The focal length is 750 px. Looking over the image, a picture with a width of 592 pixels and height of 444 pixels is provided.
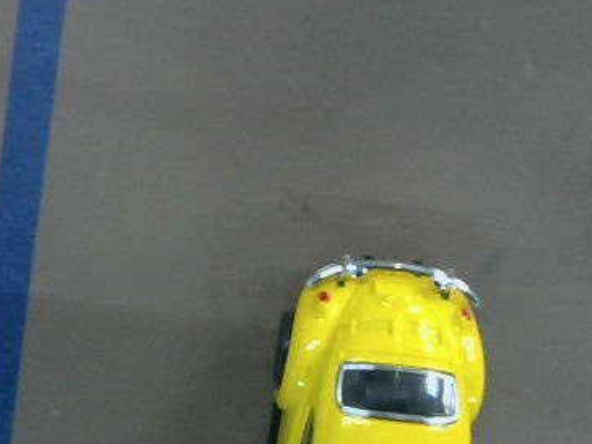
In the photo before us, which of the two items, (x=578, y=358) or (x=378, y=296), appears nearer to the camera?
(x=378, y=296)

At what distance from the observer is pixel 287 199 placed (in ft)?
0.599

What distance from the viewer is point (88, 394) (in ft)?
0.620

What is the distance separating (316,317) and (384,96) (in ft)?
0.182

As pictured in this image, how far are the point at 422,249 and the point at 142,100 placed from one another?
0.077 meters

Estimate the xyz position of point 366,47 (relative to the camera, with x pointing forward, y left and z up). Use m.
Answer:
(0.177, -0.017, 0.041)

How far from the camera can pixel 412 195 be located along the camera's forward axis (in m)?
0.184

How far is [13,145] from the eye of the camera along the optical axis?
0.581 ft

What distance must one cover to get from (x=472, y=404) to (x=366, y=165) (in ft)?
0.199

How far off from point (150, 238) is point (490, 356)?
0.299 ft

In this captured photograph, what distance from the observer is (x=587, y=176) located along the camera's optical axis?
0.185 meters

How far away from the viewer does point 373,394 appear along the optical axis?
15.4 centimetres

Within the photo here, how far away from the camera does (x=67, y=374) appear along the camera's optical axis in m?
0.188

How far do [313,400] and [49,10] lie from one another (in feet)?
0.345

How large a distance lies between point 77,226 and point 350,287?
0.067 meters

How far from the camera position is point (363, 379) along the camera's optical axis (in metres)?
0.155

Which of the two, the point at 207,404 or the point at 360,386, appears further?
the point at 207,404

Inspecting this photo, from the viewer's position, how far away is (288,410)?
166 millimetres

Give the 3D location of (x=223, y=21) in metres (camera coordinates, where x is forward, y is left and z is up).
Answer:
(0.174, 0.017, 0.046)

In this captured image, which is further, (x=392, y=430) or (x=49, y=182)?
(x=49, y=182)

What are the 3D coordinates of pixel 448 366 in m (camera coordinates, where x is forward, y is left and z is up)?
(0.159, -0.032, -0.031)
